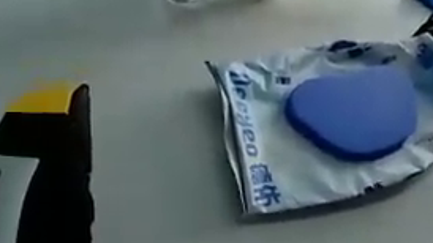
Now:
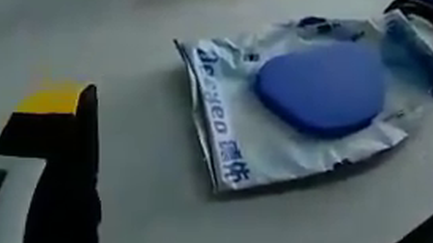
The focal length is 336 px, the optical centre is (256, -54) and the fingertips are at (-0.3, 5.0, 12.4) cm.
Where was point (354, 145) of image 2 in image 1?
[385, 169]
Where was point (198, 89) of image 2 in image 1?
[230, 111]
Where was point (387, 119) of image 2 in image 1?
[418, 142]
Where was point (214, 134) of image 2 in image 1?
[245, 158]
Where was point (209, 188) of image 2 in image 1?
[238, 212]
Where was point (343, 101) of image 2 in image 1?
[374, 125]
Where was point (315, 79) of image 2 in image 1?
[346, 103]
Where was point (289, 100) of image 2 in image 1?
[321, 123]
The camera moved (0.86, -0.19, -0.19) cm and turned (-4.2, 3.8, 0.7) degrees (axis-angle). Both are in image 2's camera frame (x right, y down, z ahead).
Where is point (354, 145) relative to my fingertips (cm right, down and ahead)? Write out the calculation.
Match in image 1: (385, 169)
Lens distortion: too large to triangulate
Depth ≈ 18.8 cm
Right of the camera ≈ 6.5 cm
Down from the camera ≈ 13.3 cm
From the fingertips = (right, down, depth) − fingertips = (6.5, 13.3, 18.8) − (-0.3, 5.0, 12.4) = (6.8, 8.3, 6.4) cm
Between the fingers? no
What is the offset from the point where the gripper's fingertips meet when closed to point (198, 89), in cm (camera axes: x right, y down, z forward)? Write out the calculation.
Match in image 1: (230, 111)
Lens distortion: too large to triangulate
Depth ≈ 19.0 cm
Right of the camera ≈ -3.6 cm
Down from the camera ≈ 8.8 cm
From the fingertips = (right, down, depth) − fingertips = (-3.6, 8.8, 19.0) − (-0.3, 5.0, 12.4) = (-3.3, 3.8, 6.6) cm
Between the fingers? no
